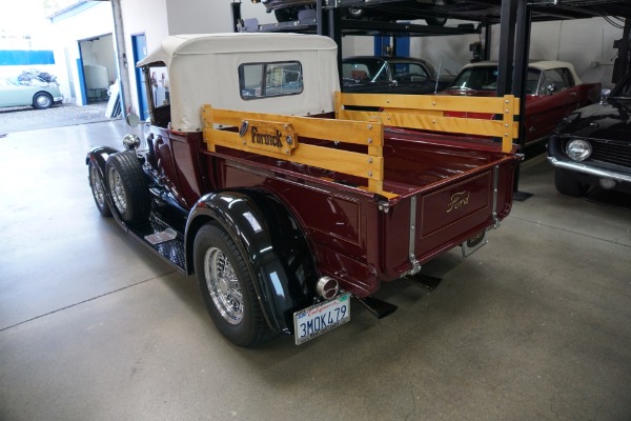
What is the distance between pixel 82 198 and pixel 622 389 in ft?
19.9

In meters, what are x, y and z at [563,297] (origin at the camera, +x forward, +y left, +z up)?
(3.36, -1.82, -0.64)

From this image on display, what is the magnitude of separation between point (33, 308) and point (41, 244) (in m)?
1.43

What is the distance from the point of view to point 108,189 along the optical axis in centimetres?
459

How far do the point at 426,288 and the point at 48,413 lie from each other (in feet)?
8.17

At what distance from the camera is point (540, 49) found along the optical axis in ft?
36.5

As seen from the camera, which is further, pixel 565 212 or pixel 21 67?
pixel 21 67

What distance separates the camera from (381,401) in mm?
2373

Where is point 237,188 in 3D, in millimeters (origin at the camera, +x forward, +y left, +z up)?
(2914, 499, 137)

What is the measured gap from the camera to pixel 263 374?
261cm

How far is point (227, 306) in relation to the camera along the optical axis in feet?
9.71

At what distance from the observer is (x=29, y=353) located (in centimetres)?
288

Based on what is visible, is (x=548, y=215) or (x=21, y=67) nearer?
(x=548, y=215)

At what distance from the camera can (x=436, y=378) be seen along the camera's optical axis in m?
2.54

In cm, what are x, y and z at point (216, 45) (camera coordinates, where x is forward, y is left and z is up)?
(330, 72, 119)

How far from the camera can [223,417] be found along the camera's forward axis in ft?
7.55

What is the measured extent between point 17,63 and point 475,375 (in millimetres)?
24511

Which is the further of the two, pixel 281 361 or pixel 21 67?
pixel 21 67

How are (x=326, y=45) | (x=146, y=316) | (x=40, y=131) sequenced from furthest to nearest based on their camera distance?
1. (x=40, y=131)
2. (x=326, y=45)
3. (x=146, y=316)

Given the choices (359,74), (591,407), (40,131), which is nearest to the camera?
(591,407)

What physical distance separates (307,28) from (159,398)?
662 cm

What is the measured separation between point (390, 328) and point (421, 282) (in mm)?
592

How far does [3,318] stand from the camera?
10.8 feet
